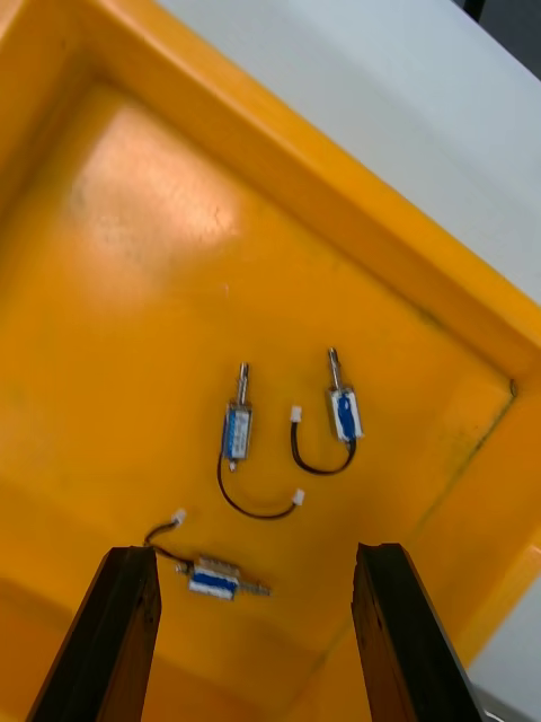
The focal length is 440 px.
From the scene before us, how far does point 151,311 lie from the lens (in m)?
0.246

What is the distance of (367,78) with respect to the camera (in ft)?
0.795

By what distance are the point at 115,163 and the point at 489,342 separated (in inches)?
8.92

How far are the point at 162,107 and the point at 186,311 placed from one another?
10.5cm

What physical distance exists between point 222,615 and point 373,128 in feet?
0.997

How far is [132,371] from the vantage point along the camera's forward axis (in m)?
0.249

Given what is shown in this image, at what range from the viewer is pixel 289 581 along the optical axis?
276 mm

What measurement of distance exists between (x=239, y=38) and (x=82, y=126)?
0.313ft

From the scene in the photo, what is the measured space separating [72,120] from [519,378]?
0.294 m

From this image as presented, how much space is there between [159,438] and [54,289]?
101 millimetres

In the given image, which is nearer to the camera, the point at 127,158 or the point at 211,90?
the point at 211,90

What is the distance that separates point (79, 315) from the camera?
24.2 centimetres

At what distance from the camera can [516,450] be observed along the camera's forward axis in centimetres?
25.3

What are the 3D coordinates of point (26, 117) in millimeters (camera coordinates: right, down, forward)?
(-111, -111, 209)

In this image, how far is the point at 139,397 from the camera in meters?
0.251

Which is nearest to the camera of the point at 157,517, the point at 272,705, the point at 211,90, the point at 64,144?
the point at 211,90

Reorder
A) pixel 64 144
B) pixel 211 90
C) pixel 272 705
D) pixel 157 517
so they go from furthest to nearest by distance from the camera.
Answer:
pixel 272 705 → pixel 157 517 → pixel 64 144 → pixel 211 90

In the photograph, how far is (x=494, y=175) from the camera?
0.257 meters

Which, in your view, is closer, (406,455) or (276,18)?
(276,18)

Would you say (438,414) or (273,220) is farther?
(438,414)

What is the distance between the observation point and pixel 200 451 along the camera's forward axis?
0.259m

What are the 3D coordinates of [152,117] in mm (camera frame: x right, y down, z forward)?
(-57, -123, 233)

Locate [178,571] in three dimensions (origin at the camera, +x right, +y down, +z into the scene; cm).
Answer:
(-4.9, 13.3, 26.4)
